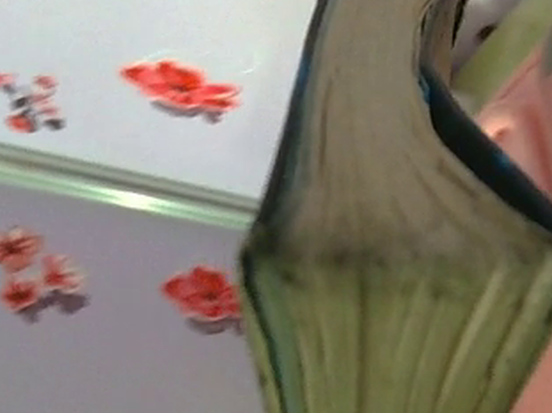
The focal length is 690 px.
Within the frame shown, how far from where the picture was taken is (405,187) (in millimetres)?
56

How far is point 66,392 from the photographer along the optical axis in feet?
2.570

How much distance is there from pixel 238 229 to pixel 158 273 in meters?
0.122

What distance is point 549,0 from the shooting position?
1.650 feet

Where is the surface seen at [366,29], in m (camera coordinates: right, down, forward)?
(0.008, -0.016, 0.064)

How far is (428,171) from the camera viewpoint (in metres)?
0.057

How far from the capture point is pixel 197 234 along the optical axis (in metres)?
0.907

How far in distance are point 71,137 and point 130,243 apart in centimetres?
14.7

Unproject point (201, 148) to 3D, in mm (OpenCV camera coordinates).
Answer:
(-85, -68, 823)

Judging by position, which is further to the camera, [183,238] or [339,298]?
[183,238]

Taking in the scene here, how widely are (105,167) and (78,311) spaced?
0.179 m

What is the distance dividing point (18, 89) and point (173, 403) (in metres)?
0.385

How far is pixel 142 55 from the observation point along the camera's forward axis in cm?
69.0

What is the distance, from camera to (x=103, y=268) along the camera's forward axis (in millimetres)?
856

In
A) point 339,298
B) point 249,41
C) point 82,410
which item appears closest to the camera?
point 339,298

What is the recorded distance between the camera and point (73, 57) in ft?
2.308

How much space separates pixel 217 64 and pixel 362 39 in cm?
64.3

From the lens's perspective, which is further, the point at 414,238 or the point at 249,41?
the point at 249,41

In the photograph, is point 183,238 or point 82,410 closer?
point 82,410

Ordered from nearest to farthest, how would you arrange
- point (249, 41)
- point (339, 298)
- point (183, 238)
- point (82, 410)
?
point (339, 298)
point (249, 41)
point (82, 410)
point (183, 238)

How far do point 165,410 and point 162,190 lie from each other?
27.2cm

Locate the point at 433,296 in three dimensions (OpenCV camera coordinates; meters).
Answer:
(0.012, 0.007, 0.052)

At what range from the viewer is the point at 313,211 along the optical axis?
0.055 m
